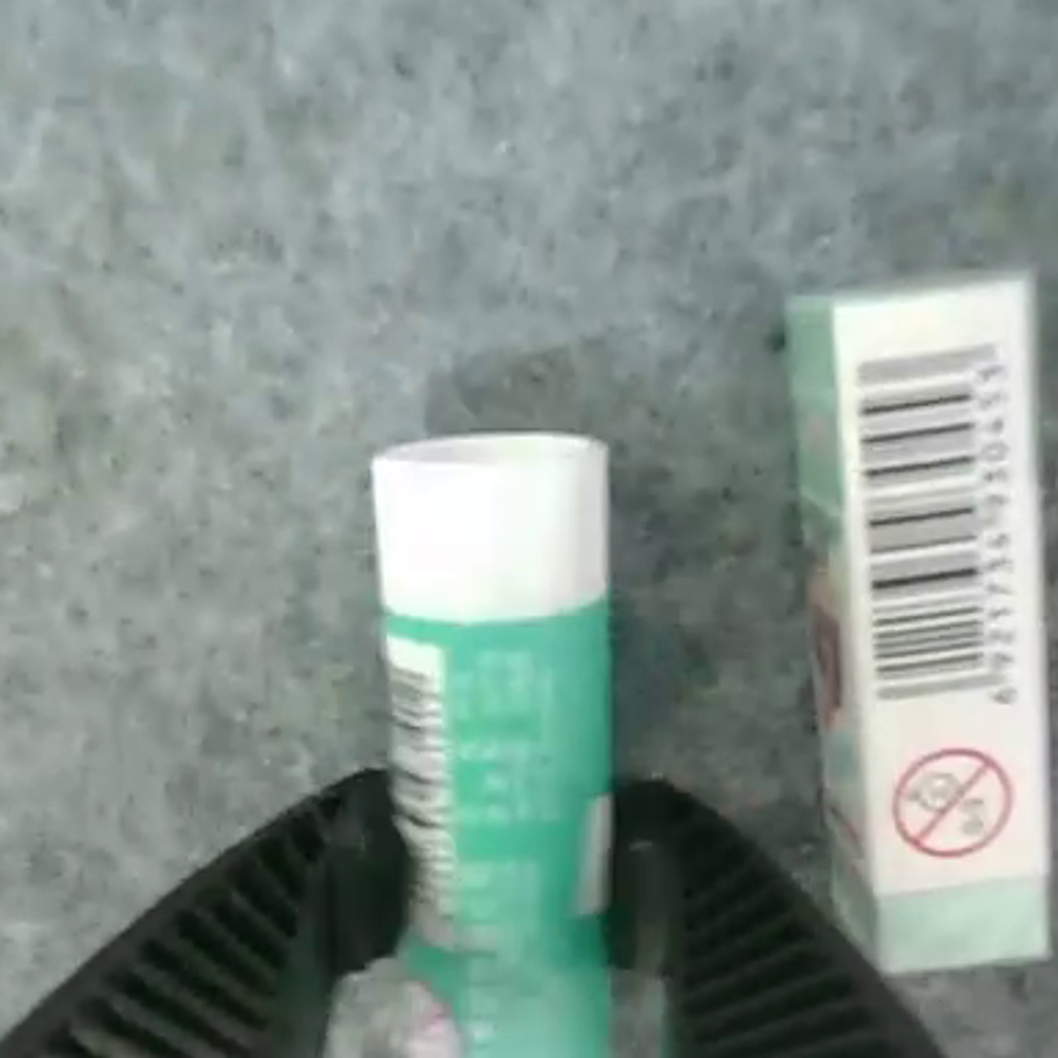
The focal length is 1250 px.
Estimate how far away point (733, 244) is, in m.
0.11
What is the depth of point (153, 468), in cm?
11.8
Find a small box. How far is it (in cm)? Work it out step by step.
Position in the image: (926, 617)
Edge pixels: (908, 286), (954, 967)
Size in pixels = √((954 − 908)² + (967 − 286)²) = 683 px
True size ≈ 5.9 cm
Distance from the camera = focal length × true size ÷ size in pixels = 1250 × 5.9 ÷ 683 = 10.8 cm
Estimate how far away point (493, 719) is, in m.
0.10
